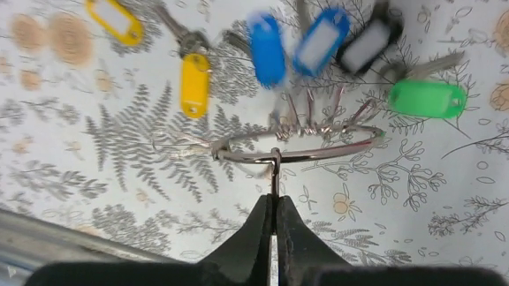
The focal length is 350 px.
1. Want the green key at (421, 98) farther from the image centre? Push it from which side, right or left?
left
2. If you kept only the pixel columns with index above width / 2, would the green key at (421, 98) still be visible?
yes
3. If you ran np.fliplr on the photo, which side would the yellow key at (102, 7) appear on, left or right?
right
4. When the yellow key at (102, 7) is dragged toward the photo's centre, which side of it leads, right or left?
right
